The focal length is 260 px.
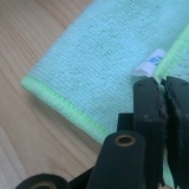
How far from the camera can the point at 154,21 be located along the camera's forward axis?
160 mm

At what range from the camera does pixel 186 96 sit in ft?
0.277

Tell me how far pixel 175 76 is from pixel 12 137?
0.323 feet

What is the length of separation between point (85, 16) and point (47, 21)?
3.0 centimetres

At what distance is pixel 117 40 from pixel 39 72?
50mm

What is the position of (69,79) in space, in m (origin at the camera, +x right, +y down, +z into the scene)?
(-0.014, -0.008, 0.148)

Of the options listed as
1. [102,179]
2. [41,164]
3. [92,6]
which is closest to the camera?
[102,179]

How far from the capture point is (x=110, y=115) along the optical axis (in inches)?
5.00

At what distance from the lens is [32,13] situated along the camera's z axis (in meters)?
0.190

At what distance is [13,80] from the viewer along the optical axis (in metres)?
0.171

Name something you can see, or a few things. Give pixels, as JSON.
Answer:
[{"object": "small white care tag", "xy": [150, 66]}]

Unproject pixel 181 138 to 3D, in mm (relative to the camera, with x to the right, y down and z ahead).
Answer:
(25, 13, 72)

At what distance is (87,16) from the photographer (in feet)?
0.557

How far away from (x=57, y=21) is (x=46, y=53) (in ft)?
0.106

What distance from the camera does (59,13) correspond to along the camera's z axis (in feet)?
0.610

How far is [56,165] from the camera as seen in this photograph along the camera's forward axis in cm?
14.5

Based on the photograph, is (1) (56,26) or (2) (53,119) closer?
(2) (53,119)

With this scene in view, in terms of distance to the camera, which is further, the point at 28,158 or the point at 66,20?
the point at 66,20
